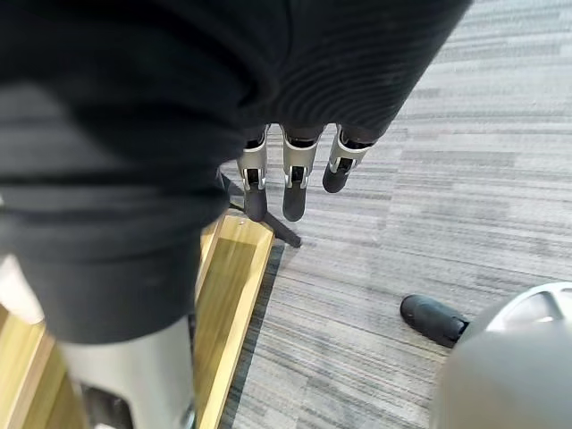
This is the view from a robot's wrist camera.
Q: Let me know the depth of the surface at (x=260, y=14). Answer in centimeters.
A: approximately 3.9 cm
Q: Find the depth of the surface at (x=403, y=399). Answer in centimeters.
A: approximately 47.1 cm
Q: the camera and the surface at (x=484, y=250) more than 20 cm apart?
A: yes
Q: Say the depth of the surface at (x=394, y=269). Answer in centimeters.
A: approximately 54.1 cm
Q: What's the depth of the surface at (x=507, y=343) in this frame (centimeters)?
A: approximately 19.9 cm
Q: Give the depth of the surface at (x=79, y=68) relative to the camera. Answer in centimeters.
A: approximately 3.5 cm
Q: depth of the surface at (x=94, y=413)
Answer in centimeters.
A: approximately 5.3 cm
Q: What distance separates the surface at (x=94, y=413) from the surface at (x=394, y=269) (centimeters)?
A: approximately 56.1 cm
